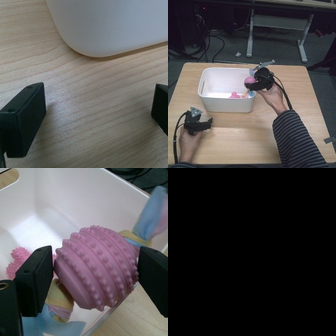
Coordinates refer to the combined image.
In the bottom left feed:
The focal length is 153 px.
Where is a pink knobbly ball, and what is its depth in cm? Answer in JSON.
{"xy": [97, 266], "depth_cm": 8.4}
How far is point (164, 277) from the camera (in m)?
0.07
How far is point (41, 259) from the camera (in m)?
0.08
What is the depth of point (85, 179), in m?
0.22
